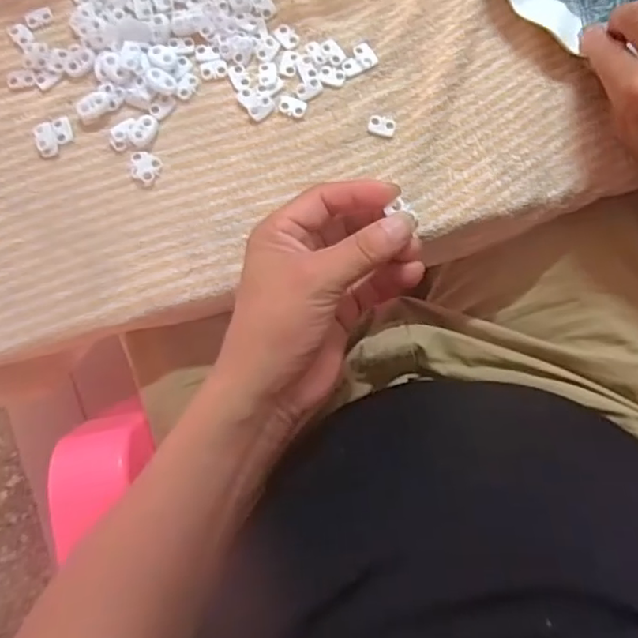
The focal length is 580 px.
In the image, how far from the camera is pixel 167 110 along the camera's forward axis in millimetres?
369

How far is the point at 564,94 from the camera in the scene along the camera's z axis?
1.255 feet

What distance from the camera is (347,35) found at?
374mm

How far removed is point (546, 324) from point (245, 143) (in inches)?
9.80

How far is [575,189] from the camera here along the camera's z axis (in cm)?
38.4

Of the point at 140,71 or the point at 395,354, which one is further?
the point at 395,354

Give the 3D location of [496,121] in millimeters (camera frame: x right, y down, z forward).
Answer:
(121, -138, 383)

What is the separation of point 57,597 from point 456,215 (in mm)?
304

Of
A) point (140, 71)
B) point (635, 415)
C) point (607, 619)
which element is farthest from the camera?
point (635, 415)

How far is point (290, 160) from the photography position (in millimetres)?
376

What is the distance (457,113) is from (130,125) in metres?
0.220

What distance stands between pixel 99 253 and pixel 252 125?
5.09 inches

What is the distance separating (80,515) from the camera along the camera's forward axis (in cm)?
38.5

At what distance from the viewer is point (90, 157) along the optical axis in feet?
1.207

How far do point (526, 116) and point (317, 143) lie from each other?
0.144 metres

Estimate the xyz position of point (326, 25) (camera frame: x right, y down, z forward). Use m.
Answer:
(0.005, -0.207, 0.373)

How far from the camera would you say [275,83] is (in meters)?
0.371

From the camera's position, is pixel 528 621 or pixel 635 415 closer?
pixel 528 621

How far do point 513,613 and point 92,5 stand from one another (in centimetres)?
42.2

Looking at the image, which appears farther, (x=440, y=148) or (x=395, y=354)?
(x=395, y=354)

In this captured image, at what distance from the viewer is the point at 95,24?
0.359m

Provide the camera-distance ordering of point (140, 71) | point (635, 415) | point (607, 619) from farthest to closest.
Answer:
point (635, 415)
point (140, 71)
point (607, 619)

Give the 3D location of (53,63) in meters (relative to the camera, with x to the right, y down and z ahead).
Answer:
(-0.182, -0.176, 0.362)
